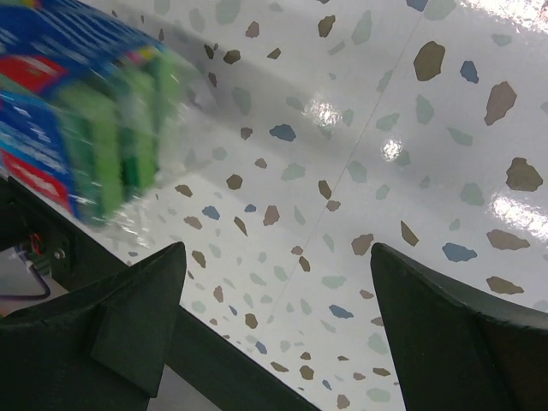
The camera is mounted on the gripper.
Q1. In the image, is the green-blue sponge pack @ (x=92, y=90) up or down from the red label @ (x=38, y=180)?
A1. up

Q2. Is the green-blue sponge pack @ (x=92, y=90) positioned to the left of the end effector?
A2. yes

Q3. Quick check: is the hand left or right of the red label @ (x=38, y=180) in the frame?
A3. right

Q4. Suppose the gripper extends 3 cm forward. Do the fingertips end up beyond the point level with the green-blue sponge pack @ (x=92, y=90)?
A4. no

